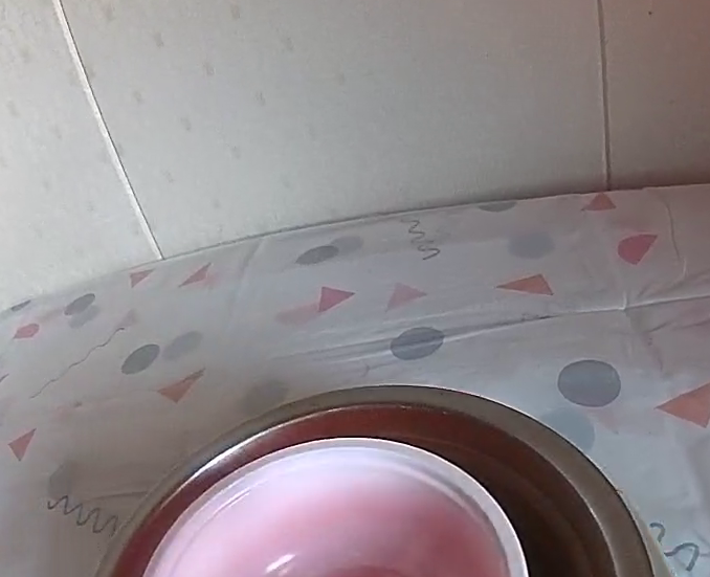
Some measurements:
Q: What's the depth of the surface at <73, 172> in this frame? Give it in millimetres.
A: 529
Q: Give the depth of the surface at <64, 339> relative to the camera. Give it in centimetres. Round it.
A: 50
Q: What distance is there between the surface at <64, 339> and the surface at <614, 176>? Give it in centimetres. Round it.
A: 48
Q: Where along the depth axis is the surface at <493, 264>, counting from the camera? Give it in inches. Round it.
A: 16
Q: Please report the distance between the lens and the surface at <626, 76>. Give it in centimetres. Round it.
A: 47
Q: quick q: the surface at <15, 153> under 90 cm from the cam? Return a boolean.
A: True
